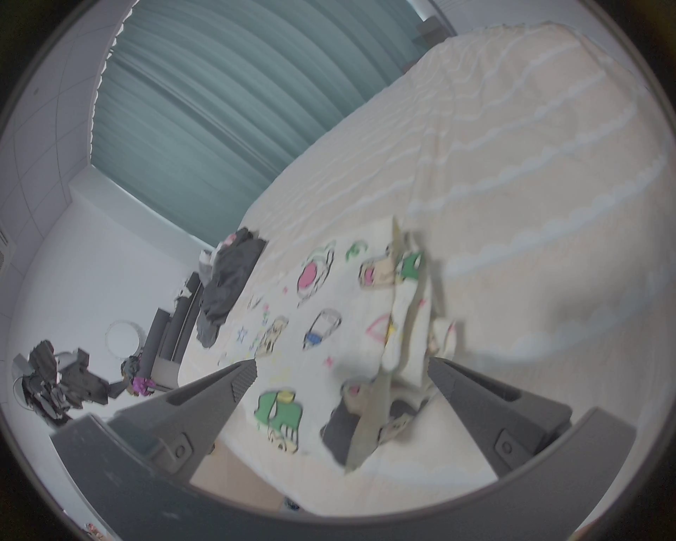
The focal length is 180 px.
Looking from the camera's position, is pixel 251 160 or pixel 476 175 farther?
pixel 251 160

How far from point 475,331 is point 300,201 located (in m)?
0.50

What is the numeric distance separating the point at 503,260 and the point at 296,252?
0.31 meters

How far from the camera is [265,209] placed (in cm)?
85.8

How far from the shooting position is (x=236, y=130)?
117.6cm

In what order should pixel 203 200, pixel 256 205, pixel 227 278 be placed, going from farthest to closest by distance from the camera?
pixel 203 200, pixel 256 205, pixel 227 278

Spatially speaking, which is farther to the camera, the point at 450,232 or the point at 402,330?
the point at 450,232

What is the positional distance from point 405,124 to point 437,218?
0.32 meters

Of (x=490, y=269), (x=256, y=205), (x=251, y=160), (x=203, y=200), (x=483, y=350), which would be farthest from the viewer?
(x=203, y=200)

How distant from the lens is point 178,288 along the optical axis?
194.7cm

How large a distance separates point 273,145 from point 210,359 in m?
1.60

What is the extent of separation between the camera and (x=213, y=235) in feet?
7.12

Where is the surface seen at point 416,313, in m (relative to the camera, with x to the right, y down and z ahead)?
(0.052, 0.028, 0.113)

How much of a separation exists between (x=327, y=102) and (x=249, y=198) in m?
1.21

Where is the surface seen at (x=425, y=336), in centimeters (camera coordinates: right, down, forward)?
(5.5, 4.1, 10.5)

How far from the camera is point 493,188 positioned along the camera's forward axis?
0.438 ft

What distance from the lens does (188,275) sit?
204.9 cm

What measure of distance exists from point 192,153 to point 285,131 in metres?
0.99

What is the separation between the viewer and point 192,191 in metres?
1.62

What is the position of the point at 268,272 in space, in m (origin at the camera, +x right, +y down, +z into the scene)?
(-0.156, 0.003, 0.395)

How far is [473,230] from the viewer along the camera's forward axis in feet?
0.45

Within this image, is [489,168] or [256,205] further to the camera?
[256,205]

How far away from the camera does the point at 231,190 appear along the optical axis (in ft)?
5.47
